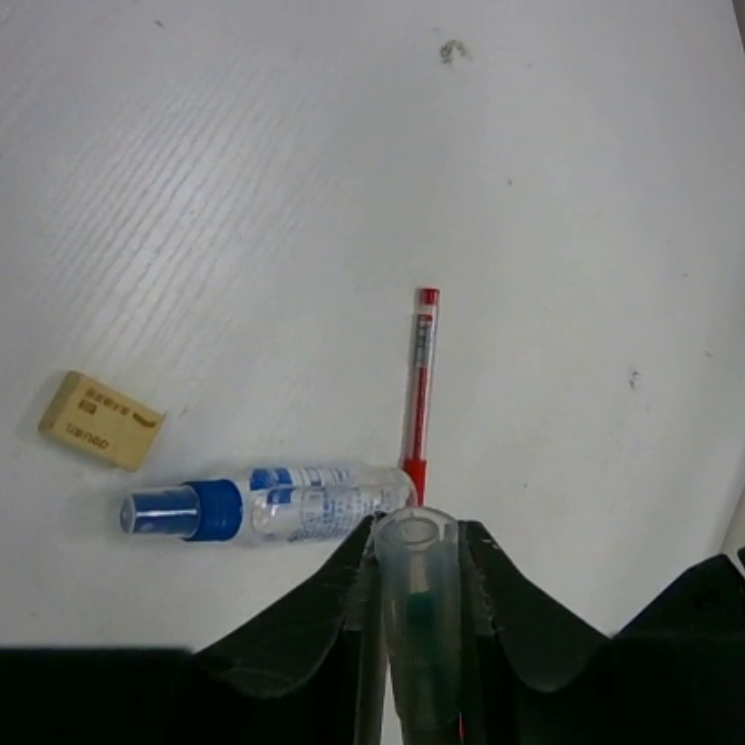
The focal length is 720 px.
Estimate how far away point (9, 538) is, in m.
0.227
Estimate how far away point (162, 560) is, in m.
0.267
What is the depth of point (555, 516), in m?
0.469
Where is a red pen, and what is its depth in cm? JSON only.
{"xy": [427, 298], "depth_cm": 34.5}
